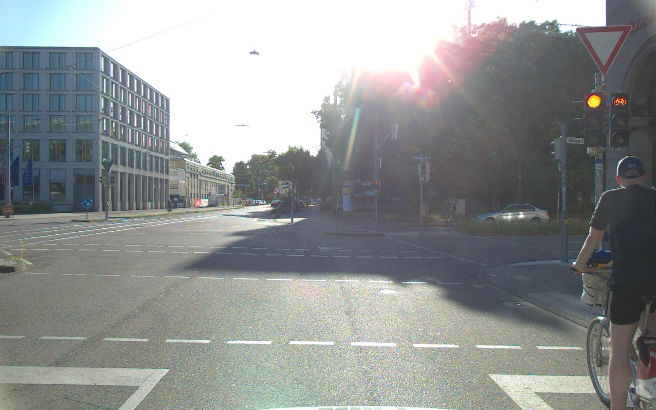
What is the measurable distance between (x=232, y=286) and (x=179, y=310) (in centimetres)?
241

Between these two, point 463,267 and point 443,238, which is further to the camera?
point 443,238

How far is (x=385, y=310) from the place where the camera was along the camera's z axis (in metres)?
8.19

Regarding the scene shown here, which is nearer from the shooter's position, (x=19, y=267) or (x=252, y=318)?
(x=252, y=318)

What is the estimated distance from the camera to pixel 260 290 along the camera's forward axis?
32.3 ft

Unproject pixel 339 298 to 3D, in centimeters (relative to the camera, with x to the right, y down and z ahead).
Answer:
(10, 153, 917)

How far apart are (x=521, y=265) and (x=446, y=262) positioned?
1.96 m

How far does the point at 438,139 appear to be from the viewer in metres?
42.7

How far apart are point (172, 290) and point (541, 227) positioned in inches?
759

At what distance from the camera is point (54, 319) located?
7124mm

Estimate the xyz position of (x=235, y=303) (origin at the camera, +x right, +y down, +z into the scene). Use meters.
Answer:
(-1.53, 1.51, 8.63)

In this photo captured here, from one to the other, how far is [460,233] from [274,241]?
8758mm

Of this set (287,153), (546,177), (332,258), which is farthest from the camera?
(287,153)

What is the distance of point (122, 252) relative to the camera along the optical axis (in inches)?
627

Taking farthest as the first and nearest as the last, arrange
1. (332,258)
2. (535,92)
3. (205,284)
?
(535,92), (332,258), (205,284)

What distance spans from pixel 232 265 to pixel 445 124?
107ft

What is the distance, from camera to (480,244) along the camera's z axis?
20195 mm

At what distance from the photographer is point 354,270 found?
513 inches

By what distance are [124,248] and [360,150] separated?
30834 mm

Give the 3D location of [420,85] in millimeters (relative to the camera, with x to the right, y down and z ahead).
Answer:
(6914, -8845, 43932)

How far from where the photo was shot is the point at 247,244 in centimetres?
1936

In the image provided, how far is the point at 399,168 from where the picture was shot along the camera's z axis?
44.9 meters

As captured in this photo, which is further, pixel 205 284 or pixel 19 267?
pixel 19 267
